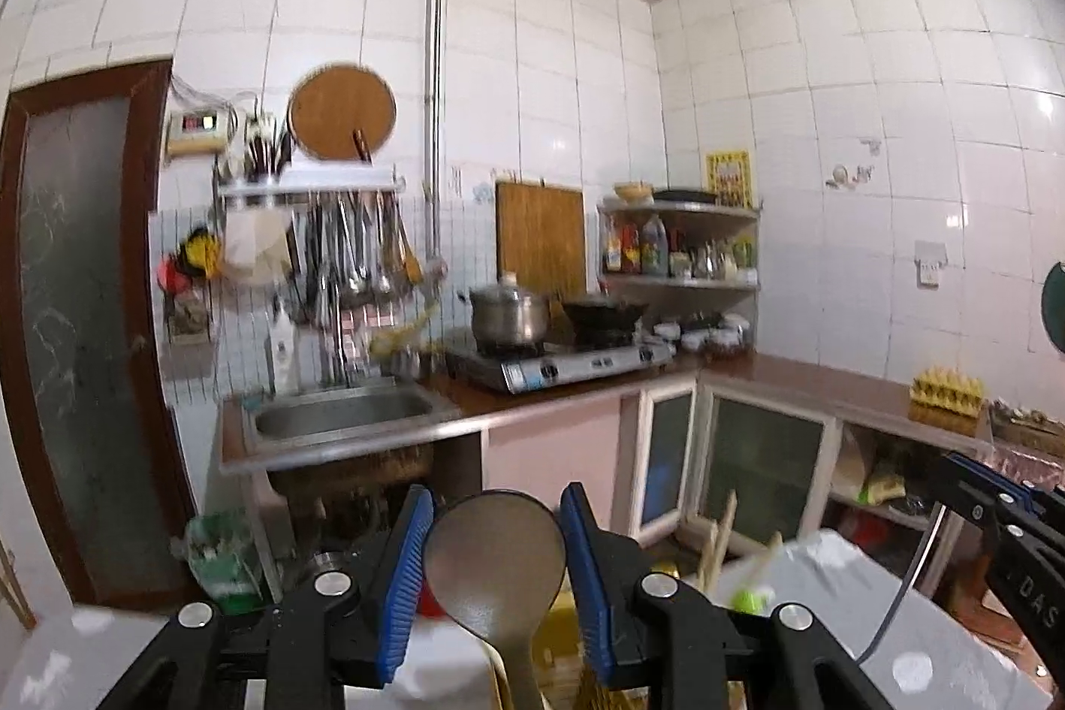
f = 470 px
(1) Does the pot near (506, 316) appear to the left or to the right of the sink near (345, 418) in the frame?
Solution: Right.
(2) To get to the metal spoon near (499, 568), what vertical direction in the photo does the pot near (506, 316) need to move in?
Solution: Down.
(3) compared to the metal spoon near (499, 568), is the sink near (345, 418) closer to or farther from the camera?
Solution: Farther.
